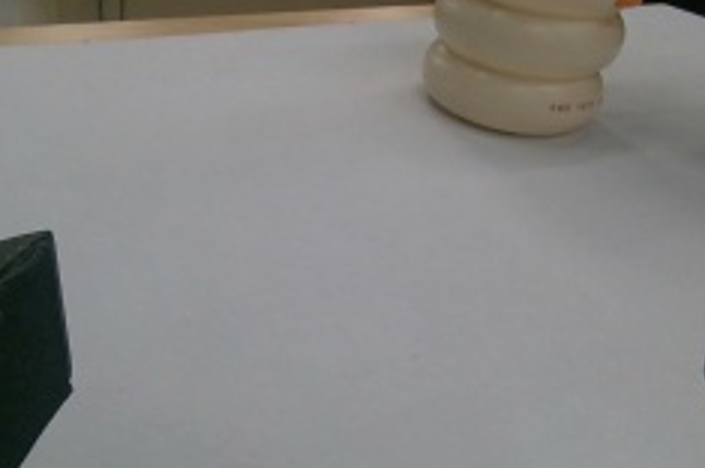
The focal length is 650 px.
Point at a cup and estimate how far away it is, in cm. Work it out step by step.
Location: (526, 19)
Edge pixels: (436, 3), (620, 47)
Size in pixels = √((620 - 436)² + (47 - 3)²) = 189 px
Real size ≈ 9.8 cm
Depth = focal length × real size / size in pixels = 650 × 9.8 / 189 = 33.7 cm
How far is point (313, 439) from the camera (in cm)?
17.6
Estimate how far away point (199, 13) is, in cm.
160.8
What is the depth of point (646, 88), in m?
0.452
